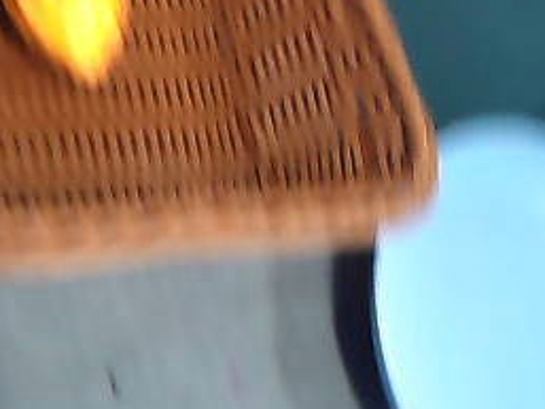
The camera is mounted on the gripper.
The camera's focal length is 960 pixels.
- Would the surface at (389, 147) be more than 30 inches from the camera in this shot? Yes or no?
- No
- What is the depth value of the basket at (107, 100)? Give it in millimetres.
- Roughly 338 millimetres
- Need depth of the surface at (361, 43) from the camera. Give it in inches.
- Roughly 13.6 inches
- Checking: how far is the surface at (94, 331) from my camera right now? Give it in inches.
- Roughly 12.1 inches
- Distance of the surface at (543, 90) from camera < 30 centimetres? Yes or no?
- No
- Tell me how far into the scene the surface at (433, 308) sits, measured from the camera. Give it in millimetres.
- Roughly 385 millimetres
